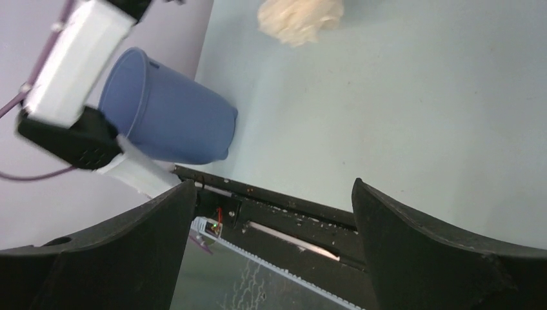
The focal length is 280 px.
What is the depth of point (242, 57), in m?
0.794
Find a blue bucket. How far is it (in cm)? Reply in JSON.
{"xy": [165, 116], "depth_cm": 56.9}
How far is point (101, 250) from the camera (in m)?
0.069
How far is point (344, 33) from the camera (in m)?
0.585
